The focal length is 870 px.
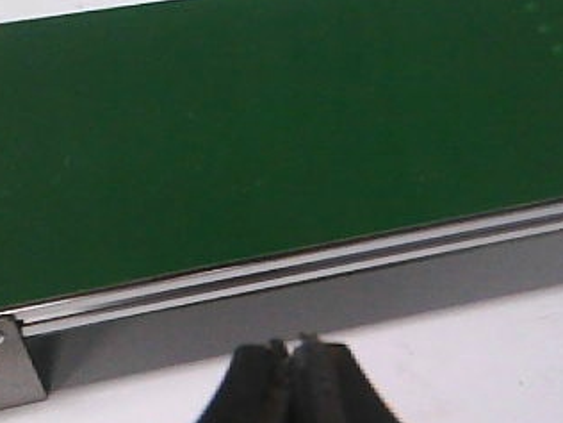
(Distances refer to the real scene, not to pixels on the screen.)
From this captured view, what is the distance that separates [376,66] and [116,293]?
15.5 cm

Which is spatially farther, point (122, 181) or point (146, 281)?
point (122, 181)

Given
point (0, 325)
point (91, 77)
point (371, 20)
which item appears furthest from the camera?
point (371, 20)

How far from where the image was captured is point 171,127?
367 millimetres

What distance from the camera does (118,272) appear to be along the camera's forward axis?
32.4 centimetres

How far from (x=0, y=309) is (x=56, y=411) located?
0.234 feet

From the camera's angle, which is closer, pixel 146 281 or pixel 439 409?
pixel 146 281

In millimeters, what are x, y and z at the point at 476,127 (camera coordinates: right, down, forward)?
(83, -36, 369)

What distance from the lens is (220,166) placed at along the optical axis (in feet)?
1.17

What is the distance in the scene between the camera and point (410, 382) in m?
0.38

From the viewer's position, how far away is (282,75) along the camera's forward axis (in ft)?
1.26

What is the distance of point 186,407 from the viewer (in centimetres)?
37.0

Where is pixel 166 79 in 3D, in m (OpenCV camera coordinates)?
(-0.050, -0.058, 0.383)

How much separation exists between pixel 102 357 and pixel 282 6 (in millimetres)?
181

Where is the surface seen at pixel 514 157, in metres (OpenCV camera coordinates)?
(0.096, -0.022, 0.360)

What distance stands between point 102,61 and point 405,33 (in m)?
0.14

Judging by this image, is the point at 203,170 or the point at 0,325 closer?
the point at 0,325

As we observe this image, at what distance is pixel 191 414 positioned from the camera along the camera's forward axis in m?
0.37

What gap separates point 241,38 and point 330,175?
3.45 inches

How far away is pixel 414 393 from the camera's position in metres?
0.38

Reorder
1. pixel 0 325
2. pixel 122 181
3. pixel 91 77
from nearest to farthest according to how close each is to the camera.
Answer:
pixel 0 325 < pixel 122 181 < pixel 91 77

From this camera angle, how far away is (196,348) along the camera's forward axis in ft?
1.26

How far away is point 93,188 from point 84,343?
0.08 metres
